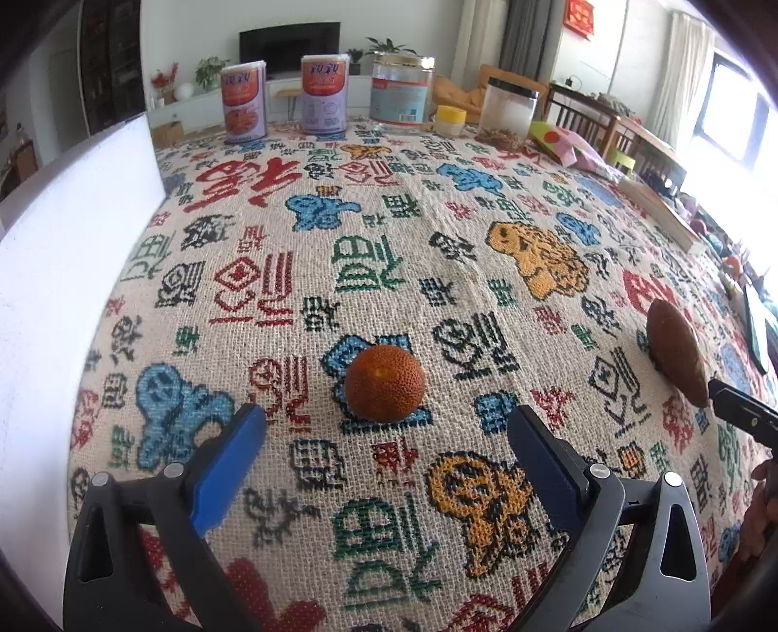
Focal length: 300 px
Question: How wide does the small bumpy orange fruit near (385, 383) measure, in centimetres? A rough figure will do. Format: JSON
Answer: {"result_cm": 3}

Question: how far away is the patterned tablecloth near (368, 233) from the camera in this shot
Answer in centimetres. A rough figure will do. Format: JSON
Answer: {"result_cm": 21}

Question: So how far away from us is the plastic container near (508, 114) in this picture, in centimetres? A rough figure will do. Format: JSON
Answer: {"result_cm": 37}

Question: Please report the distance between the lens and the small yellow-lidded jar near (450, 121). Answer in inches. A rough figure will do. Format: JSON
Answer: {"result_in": 15}

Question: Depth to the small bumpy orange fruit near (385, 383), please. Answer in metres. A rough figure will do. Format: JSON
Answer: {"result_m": 0.11}

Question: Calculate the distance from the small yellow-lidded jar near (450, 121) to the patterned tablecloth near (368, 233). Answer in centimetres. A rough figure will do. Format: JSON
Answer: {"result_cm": 32}

